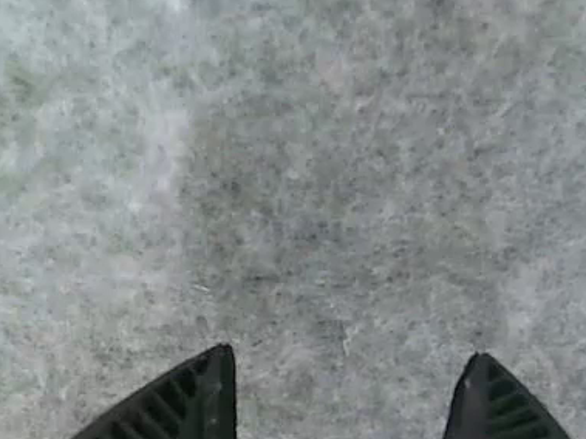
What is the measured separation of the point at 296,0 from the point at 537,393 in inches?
3.55

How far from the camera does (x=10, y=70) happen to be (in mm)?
131

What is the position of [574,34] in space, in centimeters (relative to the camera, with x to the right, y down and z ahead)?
(5.2, -3.4, 13.2)

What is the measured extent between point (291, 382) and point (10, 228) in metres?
0.063

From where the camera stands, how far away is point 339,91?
13.3 centimetres

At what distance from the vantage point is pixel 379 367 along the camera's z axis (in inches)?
5.47

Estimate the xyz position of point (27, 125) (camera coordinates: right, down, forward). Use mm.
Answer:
(-50, -18, 133)

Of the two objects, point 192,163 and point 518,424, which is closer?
point 518,424

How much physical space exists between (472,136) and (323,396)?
0.059 metres

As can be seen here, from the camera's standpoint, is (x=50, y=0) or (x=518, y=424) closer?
(x=518, y=424)

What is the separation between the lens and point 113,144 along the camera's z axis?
13.3 centimetres

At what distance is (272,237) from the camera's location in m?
0.136

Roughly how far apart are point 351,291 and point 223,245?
0.088ft

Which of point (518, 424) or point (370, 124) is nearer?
point (518, 424)

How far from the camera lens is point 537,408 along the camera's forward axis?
0.108 metres

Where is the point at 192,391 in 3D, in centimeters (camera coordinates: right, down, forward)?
(-1.7, 2.9, 11.5)

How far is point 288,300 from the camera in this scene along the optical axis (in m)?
0.137

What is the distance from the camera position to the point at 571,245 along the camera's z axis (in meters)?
0.136

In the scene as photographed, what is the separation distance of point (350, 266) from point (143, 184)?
0.043m

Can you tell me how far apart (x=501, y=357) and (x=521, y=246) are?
23 mm

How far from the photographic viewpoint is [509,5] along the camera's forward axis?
0.131m
